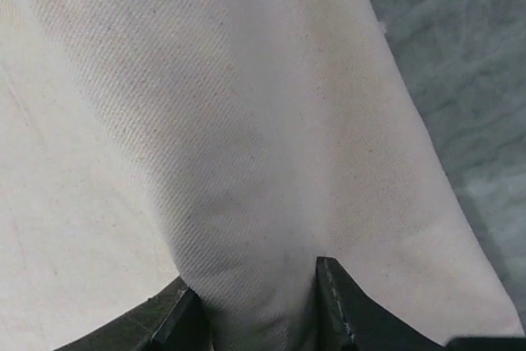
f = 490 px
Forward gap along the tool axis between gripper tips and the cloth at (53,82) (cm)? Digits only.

5.8

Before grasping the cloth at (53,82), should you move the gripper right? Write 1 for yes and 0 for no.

0

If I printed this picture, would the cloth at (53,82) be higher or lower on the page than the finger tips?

higher

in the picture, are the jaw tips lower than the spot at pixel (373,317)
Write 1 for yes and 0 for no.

0

